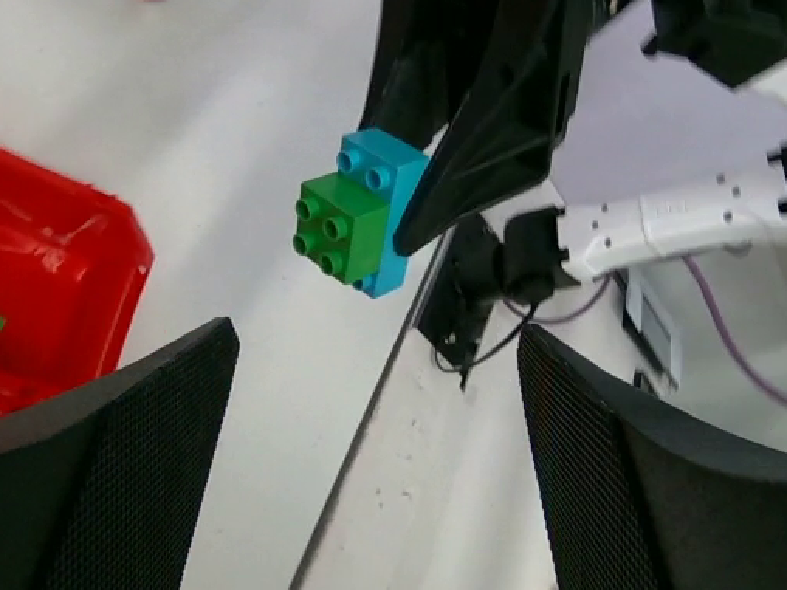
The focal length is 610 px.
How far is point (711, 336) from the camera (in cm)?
121.5
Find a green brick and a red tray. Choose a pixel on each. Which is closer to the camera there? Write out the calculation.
Green brick: pixel (343, 217), depth ~ 22.0 cm
Red tray: pixel (39, 246), depth ~ 37.5 cm
Compare the depths: 22.0 < 37.5
Closer to the camera: green brick
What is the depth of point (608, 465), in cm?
8.9
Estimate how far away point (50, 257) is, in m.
0.379
